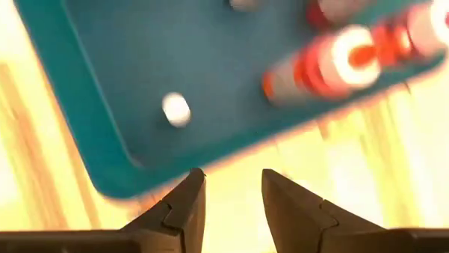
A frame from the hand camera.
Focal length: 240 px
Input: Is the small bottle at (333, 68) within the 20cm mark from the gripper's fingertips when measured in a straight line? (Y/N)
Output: Y
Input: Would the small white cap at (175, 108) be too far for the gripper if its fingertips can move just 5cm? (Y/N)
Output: Y
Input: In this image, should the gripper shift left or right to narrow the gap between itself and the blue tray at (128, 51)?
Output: left
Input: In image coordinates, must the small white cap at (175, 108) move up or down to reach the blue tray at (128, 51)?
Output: up
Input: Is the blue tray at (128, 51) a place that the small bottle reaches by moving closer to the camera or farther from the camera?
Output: farther
